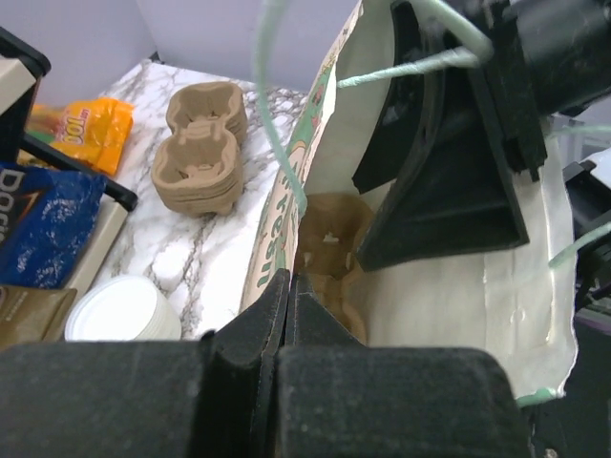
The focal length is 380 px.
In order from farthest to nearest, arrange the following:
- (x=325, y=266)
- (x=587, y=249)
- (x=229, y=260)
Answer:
(x=229, y=260), (x=325, y=266), (x=587, y=249)

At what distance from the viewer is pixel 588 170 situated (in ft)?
1.045

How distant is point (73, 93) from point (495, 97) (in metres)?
0.777

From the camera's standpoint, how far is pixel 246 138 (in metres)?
0.612

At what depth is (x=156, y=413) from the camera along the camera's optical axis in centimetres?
3.0

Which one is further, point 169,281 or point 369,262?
point 169,281

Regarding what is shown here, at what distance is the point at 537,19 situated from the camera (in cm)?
15.6

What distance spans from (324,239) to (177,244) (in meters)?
0.215

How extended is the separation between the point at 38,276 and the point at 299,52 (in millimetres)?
534

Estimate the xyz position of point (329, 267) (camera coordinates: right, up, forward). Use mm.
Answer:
(22, -35, 386)

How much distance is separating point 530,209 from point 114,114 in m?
0.603

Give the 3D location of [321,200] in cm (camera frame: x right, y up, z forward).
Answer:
(1.3, 3.3, 37.6)

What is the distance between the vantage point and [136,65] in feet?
2.560

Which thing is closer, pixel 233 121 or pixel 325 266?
pixel 325 266

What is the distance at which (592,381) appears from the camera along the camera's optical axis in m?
0.358

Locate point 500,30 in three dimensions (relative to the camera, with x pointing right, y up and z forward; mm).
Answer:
(70, 74, 135)

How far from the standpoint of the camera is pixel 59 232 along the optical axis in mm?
430

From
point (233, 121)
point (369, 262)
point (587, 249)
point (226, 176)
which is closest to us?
point (369, 262)

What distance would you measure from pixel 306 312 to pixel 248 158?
0.510 meters

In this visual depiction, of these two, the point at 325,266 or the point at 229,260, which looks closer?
the point at 325,266

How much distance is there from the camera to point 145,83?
73.5 centimetres

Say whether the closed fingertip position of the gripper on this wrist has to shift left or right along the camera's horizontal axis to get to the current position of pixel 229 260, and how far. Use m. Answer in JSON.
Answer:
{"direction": "left", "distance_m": 0.093}

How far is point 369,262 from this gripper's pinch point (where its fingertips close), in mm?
63

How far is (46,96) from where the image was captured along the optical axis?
64.3cm

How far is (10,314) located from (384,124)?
40.4 centimetres

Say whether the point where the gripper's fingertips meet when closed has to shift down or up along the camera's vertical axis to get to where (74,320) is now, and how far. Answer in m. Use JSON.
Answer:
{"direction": "down", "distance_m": 0.067}

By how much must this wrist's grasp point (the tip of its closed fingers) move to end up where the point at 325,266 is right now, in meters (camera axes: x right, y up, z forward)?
(0.024, -0.016, 0.239)
